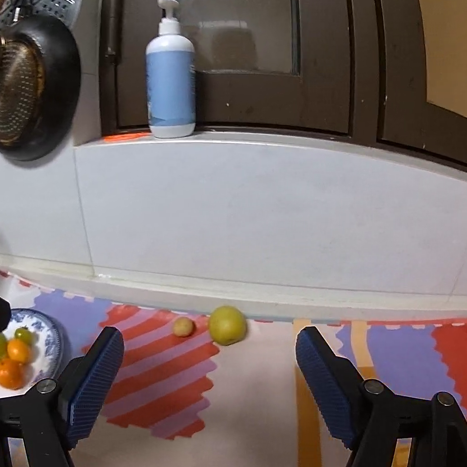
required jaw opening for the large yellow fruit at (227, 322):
0.047 m
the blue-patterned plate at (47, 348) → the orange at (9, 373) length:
0.073 m
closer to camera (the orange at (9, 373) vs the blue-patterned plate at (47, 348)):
The orange
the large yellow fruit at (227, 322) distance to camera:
0.334 m
